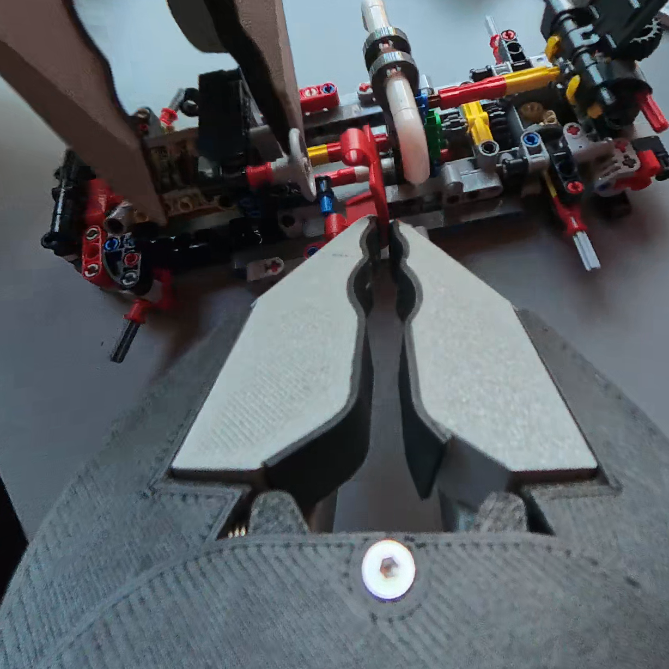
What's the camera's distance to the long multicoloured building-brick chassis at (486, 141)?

14.4 cm.

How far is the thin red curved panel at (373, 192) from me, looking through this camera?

13.8 cm.

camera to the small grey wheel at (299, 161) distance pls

13.8 cm.

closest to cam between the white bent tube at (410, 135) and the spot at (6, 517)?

The white bent tube at (410, 135).

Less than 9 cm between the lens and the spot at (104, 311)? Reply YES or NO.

NO.

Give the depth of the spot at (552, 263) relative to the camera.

16.0 cm.

